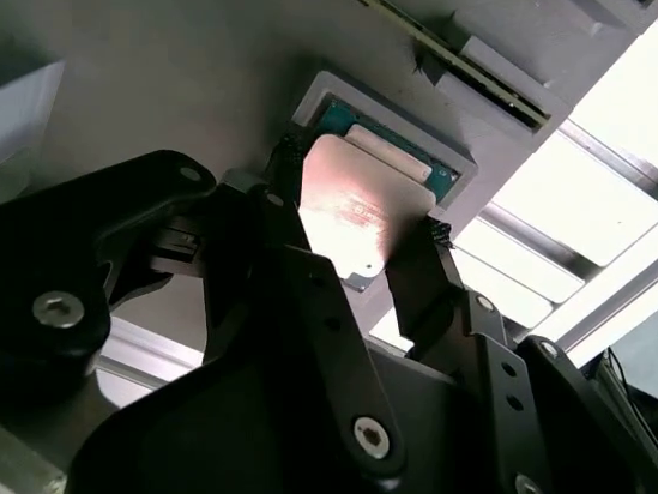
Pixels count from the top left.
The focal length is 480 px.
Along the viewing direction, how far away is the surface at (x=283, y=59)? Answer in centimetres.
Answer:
The camera is 13.9 centimetres from the surface at (x=283, y=59).
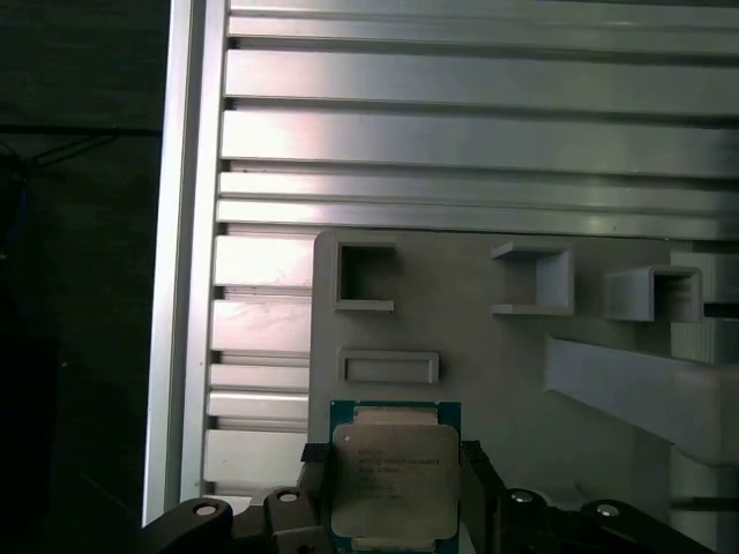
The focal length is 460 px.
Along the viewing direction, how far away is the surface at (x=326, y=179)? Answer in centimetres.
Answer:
The camera is 28.7 centimetres from the surface at (x=326, y=179).
